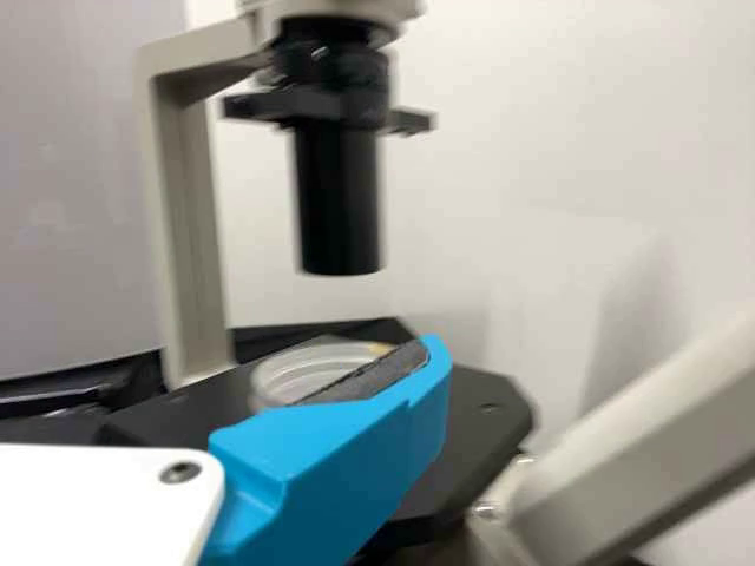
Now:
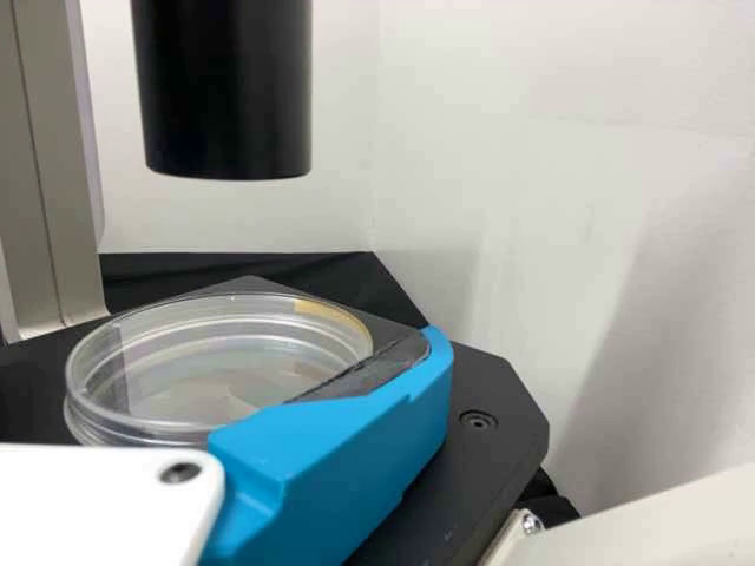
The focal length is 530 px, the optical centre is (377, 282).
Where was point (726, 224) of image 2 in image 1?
[649, 295]
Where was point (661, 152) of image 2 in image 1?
[601, 250]
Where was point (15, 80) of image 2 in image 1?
[191, 227]
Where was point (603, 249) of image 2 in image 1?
[574, 323]
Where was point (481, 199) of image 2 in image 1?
[480, 295]
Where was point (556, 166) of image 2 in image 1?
[532, 265]
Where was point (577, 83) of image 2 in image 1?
[540, 205]
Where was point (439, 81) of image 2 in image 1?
[438, 207]
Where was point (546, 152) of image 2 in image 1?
[524, 255]
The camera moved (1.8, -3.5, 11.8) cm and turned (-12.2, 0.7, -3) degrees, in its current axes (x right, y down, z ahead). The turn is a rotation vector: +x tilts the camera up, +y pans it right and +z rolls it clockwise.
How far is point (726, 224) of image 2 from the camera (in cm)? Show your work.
Match in image 1: (649, 295)
Lens distortion: small
With the camera's turn undone = (649, 295) rotated by (12.2, -0.7, 3) degrees = (647, 196)
Shift in x = 647 − 726 = -79 px
Pixels from centre = 647 − 377 = 270 px
Depth = (focal length × move right − pixels from centre × move ahead) ÷ shift = (530 × 1.8 − 270 × 11.8) ÷ (-79) = (954 − 3186) ÷ (-79) = -2232 ÷ (-79) = 28.3 cm
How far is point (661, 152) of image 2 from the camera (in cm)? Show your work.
Match in image 1: (601, 250)
Lens distortion: small
With the camera's turn undone = (601, 250) rotated by (12.2, -0.7, 3) degrees = (605, 146)
Shift in x = 605 − 661 = -56 px
Pixels from centre = 605 − 377 = 228 px
Depth = (focal length × move right − pixels from centre × move ahead) ÷ shift = (530 × 1.8 − 228 × 11.8) ÷ (-56) = (954 − 2690.4) ÷ (-56) = -1736.4 ÷ (-56) = 31.0 cm
